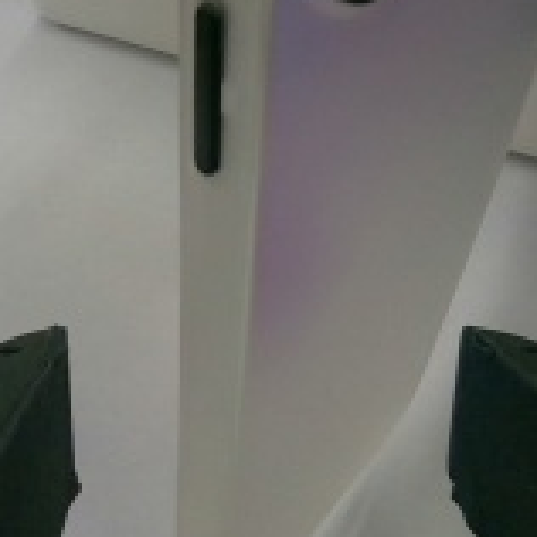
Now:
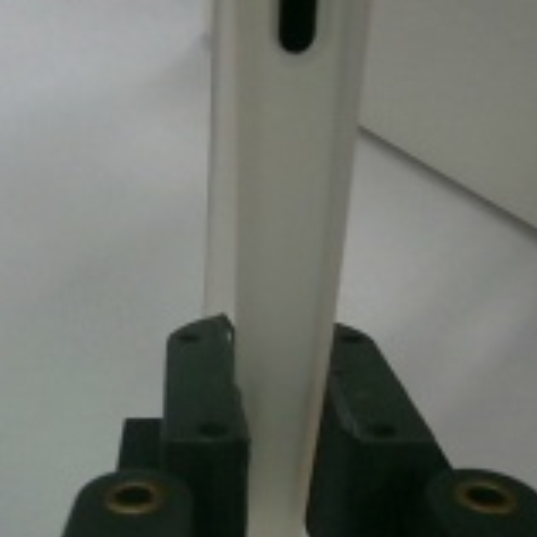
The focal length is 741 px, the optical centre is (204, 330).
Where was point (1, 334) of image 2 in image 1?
out of view
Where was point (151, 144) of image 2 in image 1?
[8, 136]
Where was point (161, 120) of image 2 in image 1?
[14, 110]
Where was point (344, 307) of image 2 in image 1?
hidden
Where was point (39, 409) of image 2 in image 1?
out of view
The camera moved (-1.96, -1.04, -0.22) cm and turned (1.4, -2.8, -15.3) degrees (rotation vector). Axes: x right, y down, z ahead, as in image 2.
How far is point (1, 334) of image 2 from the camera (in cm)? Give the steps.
Same point in image 1: out of view, so can't triangulate
Depth: about 22.8 cm
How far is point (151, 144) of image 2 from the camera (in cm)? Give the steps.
Same point in image 1: (8, 136)
Lens distortion: small
Without the rotation = (8, 136) rotated by (-1.4, 2.8, 15.3) degrees = (102, 118)
Shift in x = 102 - 151 = -49 px
Pixels from centre = 102 - 204 = -102 px
Depth = (focal length * move right - pixels from centre * move ahead) / shift = (741 * (-1.96) - (-102) * (-0.22)) / (-49) = (-1452.36 - 22.44) / (-49) = -1474.8 / (-49) = 30.1 cm
